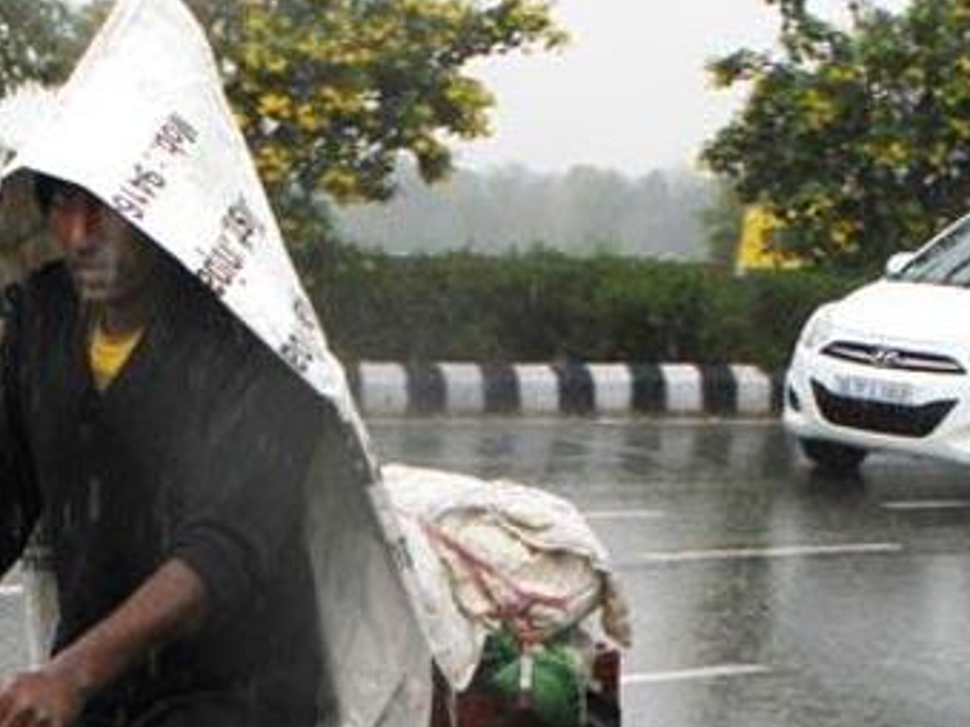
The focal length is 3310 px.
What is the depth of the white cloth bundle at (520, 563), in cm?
413.7
